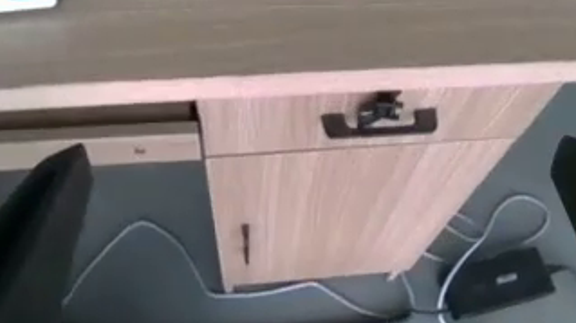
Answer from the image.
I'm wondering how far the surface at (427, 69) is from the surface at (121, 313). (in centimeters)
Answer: About 76.0 centimeters.
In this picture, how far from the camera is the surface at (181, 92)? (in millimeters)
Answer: About 456 millimeters.
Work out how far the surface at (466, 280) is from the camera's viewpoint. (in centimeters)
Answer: About 113.1 centimeters.
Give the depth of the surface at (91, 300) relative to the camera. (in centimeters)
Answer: About 102.7 centimeters.
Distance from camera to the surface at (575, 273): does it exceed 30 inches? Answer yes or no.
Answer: Yes.
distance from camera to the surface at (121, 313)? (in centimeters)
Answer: About 102.0 centimeters.
